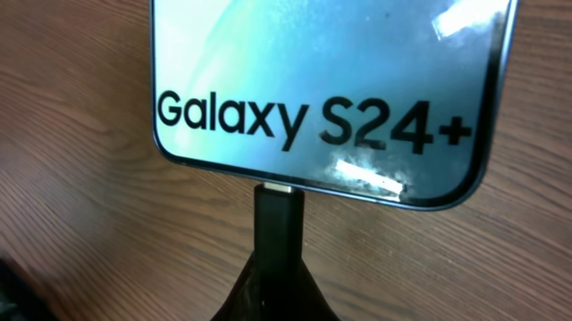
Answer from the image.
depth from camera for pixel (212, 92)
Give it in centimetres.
approx. 6 cm

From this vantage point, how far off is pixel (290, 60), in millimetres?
approx. 59 mm

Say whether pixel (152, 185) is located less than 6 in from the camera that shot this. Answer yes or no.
no

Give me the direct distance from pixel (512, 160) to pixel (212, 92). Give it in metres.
approx. 0.24 m

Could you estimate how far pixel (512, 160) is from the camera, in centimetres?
approx. 22 cm

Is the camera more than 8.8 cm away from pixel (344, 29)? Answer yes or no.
no

